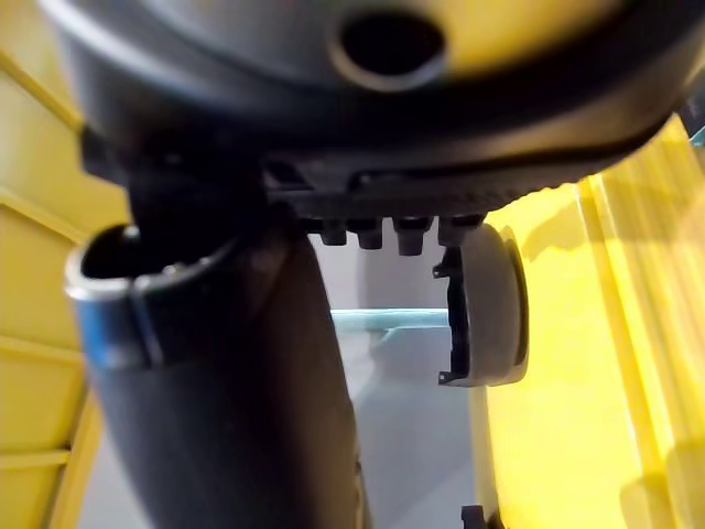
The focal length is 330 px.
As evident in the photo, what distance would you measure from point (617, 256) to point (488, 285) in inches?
2.89

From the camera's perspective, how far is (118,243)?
0.064 metres

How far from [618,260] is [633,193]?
0.078 feet

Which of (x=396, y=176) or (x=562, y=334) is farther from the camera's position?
(x=562, y=334)

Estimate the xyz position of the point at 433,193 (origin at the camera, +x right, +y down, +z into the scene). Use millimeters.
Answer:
(15, -15, 68)

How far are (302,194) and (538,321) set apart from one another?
0.501 feet

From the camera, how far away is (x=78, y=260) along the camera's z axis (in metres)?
0.061

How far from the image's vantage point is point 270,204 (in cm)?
6.2

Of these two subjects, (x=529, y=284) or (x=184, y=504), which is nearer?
(x=184, y=504)

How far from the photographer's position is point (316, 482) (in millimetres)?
69

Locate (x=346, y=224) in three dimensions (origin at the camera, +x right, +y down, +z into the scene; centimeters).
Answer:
(-0.5, -1.5, 11.4)

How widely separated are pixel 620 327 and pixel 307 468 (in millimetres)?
115

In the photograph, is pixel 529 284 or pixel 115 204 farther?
pixel 115 204

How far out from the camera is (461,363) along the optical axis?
0.200 metres

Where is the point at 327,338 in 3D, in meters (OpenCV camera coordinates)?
(-0.007, 0.016, 0.076)

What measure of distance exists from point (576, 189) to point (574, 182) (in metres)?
0.076

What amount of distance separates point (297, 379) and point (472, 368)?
14.8 centimetres

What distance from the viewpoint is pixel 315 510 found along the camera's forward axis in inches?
2.71

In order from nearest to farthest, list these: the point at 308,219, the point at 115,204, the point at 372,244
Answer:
the point at 308,219 < the point at 372,244 < the point at 115,204

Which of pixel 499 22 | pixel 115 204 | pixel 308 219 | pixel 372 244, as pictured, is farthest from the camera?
pixel 115 204

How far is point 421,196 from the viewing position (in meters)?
0.069

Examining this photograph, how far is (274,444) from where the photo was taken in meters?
0.060

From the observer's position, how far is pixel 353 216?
0.079 meters
